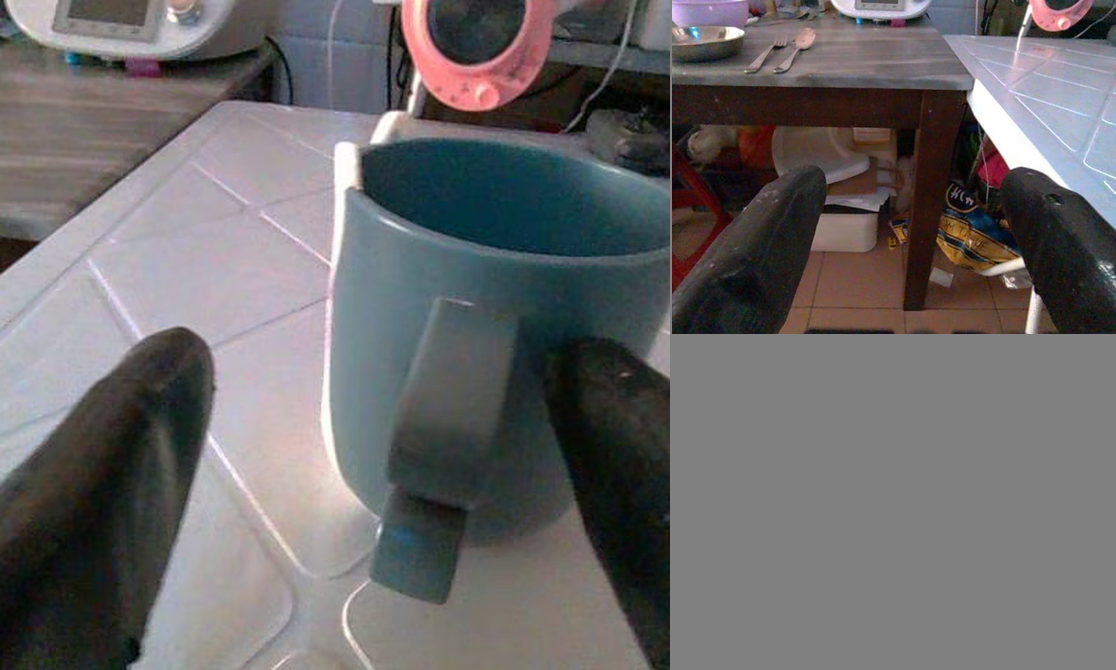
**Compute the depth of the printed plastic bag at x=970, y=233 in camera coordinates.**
82.3 cm

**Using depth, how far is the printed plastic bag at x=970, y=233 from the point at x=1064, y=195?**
78.7 cm

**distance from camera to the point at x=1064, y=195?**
7.6 cm

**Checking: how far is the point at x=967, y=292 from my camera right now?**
88.8 cm

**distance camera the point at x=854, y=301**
84.2 cm

